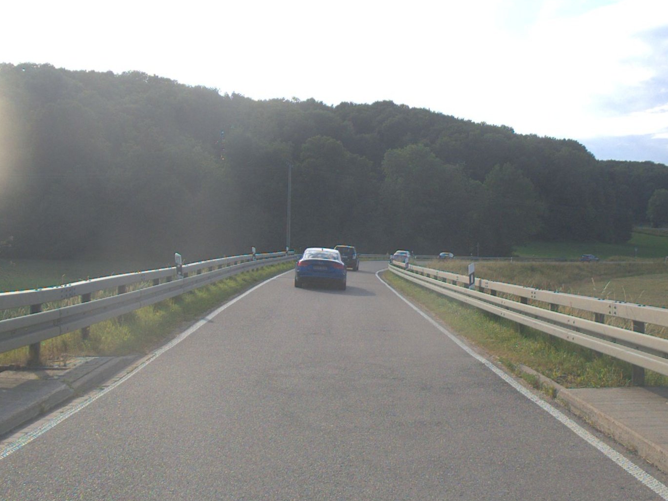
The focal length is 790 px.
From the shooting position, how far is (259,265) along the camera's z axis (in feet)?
122

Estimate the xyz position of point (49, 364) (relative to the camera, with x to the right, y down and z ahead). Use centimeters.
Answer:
(-328, 126, 922)

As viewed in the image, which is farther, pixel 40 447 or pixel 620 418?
pixel 620 418

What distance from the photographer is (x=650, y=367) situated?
28.8 feet

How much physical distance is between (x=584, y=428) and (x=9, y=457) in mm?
4479

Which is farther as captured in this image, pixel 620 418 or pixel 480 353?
pixel 480 353

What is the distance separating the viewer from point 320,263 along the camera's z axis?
26670 millimetres

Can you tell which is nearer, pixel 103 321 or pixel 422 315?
pixel 103 321

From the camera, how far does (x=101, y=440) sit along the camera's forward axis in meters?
5.95

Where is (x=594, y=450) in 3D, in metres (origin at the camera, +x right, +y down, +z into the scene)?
(1.97, 1.44, 5.95)

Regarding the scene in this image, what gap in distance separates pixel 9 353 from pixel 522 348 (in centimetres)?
676

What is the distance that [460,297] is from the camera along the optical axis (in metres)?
19.7

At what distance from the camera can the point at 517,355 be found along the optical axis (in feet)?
34.6

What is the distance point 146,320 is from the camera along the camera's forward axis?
518 inches

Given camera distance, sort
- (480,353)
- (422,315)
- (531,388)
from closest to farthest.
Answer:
(531,388), (480,353), (422,315)

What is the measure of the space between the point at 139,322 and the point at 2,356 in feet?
11.5

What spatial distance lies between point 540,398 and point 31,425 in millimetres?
4759

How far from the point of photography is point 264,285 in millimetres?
25026

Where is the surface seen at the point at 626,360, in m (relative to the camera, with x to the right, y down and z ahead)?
(3.29, 1.18, 8.83)

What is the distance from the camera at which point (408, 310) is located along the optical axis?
718 inches

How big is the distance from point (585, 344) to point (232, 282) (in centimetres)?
1584

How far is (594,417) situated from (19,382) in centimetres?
533

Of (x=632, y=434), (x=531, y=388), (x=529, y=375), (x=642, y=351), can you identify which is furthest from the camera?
(x=529, y=375)
